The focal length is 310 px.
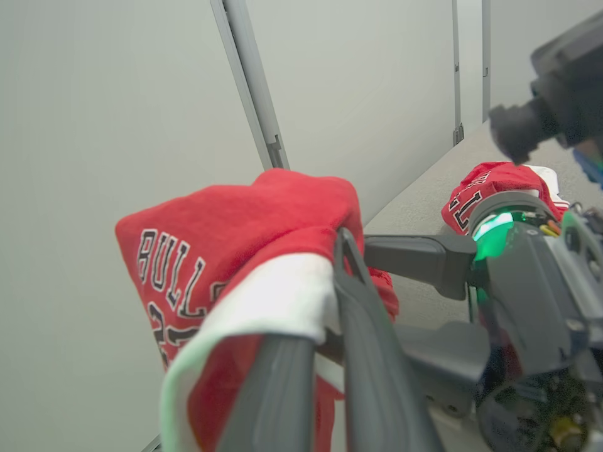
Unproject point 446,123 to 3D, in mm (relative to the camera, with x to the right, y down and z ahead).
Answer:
(668, -473, 1324)

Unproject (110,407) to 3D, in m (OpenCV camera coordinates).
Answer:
(-0.332, 0.316, 0.563)

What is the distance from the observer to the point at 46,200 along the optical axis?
45.2 cm

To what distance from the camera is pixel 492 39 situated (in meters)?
1.136

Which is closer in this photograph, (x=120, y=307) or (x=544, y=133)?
(x=544, y=133)

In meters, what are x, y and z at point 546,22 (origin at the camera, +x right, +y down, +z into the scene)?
(0.888, -0.746, 0.968)

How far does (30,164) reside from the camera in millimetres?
432

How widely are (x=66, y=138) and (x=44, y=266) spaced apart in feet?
0.608

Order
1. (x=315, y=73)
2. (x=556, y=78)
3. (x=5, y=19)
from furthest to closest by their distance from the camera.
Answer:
(x=315, y=73)
(x=5, y=19)
(x=556, y=78)

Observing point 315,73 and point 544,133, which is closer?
point 544,133

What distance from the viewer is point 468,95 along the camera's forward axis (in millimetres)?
1347

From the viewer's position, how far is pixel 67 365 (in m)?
0.508

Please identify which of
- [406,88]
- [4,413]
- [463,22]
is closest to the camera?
[4,413]

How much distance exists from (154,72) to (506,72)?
1348mm

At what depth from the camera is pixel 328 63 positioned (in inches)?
30.00

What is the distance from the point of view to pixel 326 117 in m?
0.796

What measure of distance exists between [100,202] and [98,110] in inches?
5.42

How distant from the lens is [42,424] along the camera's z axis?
1.627 ft

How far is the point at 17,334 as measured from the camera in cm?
45.7

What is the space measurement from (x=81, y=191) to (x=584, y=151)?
1.871 feet

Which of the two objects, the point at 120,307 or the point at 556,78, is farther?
the point at 120,307

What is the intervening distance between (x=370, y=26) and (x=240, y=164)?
1.939 ft

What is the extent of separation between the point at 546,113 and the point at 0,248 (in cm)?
58.4
